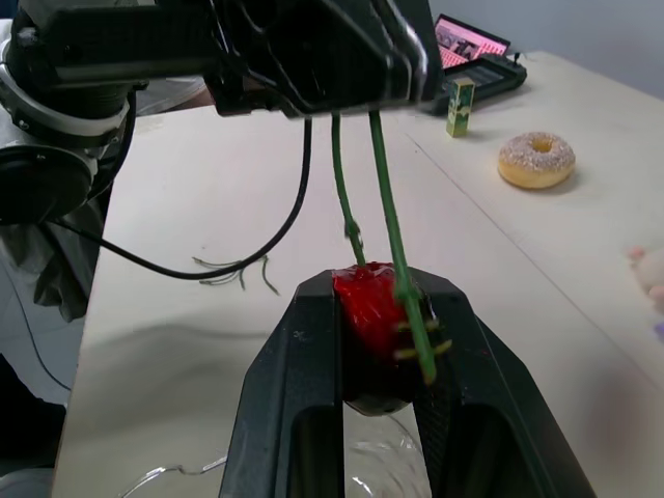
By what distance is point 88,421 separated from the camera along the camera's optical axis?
0.278 meters

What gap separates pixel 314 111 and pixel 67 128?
0.214 m

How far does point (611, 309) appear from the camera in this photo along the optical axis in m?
0.313

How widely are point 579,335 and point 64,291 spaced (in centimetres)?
116.6

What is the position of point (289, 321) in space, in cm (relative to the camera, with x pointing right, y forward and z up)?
(-0.8, 7.0, -1.2)

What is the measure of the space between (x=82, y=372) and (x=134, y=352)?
0.040m

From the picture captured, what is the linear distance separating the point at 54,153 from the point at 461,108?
449mm

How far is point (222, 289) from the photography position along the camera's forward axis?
0.356 meters

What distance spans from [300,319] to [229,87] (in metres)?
0.088

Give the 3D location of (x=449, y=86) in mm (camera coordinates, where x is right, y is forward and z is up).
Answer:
(166, 580, 234)

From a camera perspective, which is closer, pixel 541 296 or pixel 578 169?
pixel 541 296

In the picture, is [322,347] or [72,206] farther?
[72,206]

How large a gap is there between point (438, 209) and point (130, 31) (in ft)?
1.154

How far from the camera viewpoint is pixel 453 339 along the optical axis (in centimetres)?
6.5

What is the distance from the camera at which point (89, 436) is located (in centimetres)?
27.0

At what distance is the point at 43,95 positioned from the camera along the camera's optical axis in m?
0.208

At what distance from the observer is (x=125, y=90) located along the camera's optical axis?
0.226 metres

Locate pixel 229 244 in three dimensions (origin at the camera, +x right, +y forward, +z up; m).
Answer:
(-0.102, 0.400, 0.006)

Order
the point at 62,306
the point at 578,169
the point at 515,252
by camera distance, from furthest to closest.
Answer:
the point at 62,306 > the point at 578,169 > the point at 515,252

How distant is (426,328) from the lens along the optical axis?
0.068 meters

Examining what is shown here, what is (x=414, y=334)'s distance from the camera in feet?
0.220

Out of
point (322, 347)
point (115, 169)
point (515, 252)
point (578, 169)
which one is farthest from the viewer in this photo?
point (578, 169)
